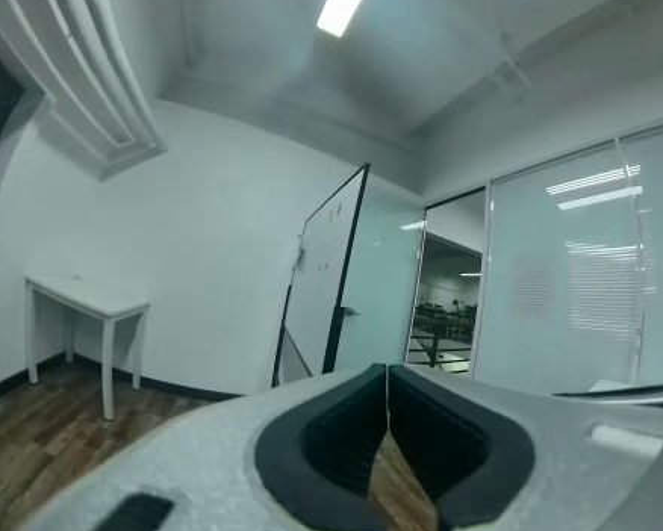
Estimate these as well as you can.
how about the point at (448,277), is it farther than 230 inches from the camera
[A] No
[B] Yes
[A]

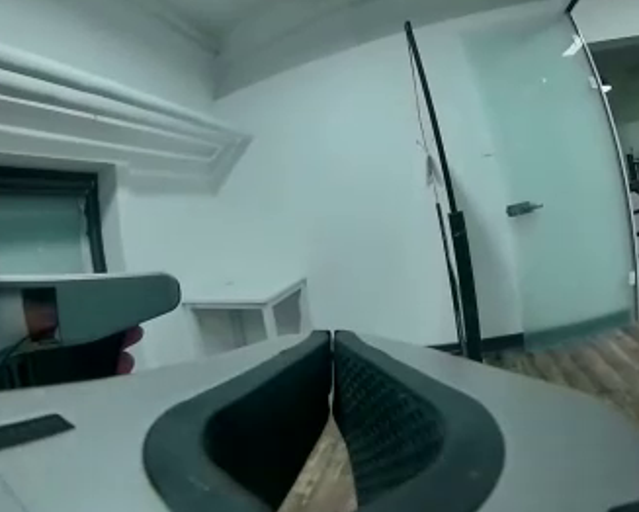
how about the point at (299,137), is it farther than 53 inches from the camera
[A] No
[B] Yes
[B]

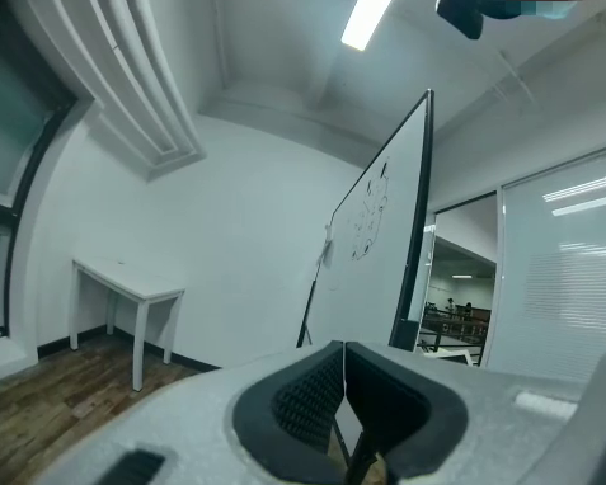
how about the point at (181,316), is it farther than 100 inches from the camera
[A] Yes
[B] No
[B]

